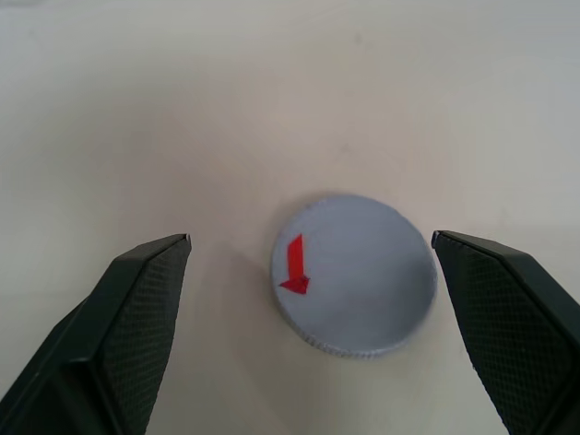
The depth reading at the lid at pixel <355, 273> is 111 mm.
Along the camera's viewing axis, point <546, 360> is 61 mm out.
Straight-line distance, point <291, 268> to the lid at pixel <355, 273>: 19 mm.
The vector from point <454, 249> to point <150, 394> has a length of 77 mm.
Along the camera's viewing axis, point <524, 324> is 66 mm out.
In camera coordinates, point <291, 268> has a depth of 111 mm.
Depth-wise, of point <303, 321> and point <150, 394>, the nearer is point <150, 394>.
